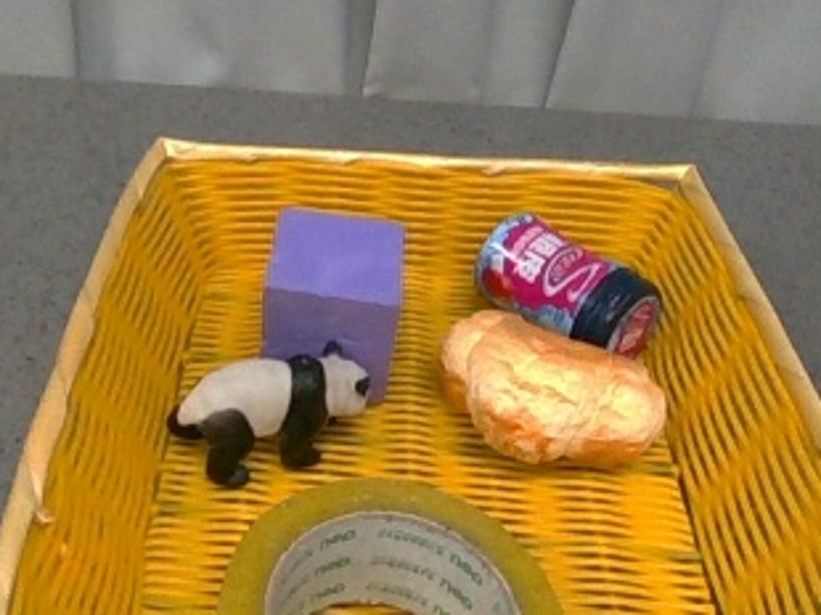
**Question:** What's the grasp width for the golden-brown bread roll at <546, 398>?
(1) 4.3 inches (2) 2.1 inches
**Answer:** (2)

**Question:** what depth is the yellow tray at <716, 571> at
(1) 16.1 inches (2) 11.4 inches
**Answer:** (1)

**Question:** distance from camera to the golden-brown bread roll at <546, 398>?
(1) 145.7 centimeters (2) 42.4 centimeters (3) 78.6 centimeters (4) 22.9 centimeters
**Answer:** (2)

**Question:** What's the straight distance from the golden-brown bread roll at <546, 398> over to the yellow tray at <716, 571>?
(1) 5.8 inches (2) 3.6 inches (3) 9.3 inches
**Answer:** (2)

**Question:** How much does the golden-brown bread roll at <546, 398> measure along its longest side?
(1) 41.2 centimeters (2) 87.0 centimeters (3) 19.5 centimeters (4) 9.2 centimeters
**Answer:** (4)

